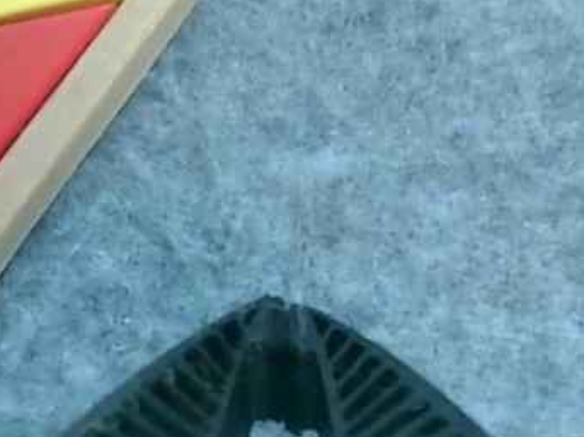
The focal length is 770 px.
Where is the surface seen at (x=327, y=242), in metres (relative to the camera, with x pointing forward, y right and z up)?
(0.155, 0.007, -0.005)

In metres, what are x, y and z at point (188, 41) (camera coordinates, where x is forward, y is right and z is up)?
(0.168, -0.023, 0.039)

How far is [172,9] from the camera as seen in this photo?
161 millimetres

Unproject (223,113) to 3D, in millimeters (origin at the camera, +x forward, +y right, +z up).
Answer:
(163, -14, 23)

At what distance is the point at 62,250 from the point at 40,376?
25 millimetres

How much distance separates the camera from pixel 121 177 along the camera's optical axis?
0.162 meters

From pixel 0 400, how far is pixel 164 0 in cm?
8.6

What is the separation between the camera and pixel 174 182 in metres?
0.161

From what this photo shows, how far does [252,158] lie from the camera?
0.160 metres

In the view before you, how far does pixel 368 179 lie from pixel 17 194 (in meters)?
0.069

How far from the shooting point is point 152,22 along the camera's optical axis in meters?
0.160

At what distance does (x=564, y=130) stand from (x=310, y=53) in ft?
0.184

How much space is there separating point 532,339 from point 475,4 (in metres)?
0.072

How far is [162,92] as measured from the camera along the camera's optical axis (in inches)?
6.52

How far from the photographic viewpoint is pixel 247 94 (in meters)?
0.164

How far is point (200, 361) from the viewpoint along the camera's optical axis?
0.115 metres

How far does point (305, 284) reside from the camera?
15.3 cm

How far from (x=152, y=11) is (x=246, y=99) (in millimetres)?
27
